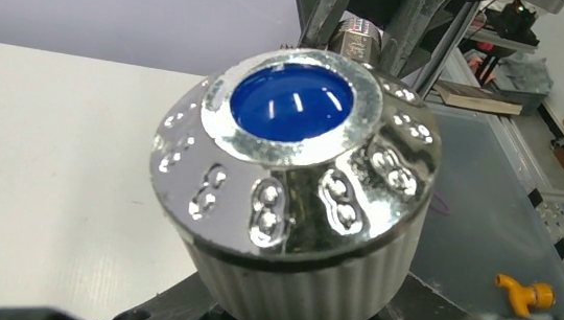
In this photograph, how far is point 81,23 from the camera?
81.8 centimetres

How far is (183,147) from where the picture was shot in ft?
0.235

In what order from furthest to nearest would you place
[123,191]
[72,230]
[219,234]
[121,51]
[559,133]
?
1. [559,133]
2. [121,51]
3. [123,191]
4. [72,230]
5. [219,234]

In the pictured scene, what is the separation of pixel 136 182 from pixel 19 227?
0.149 metres

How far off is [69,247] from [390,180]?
1.922 ft

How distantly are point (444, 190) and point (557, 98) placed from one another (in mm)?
2310

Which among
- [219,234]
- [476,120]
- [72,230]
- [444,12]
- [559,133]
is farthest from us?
[559,133]

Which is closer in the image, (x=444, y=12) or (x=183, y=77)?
(x=444, y=12)

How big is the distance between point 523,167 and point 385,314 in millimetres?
962

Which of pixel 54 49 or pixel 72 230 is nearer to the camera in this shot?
pixel 72 230

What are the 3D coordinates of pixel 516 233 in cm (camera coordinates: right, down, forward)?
(42.7, 13.3, 77.6)

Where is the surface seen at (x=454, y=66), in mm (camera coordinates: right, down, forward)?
(465, -251, 1183)

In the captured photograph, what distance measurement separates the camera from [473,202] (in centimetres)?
80.4

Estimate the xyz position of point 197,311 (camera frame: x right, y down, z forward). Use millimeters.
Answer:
(-14, 25, 77)

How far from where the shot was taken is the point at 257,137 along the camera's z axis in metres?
0.069

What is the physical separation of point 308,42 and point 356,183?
4.93 inches

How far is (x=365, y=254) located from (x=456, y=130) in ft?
3.170

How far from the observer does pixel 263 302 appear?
6.8 centimetres

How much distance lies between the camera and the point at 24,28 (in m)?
0.819

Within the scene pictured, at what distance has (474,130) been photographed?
0.969m

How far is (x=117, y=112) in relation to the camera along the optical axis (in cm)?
74.6

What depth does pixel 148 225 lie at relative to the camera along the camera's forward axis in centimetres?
61.9
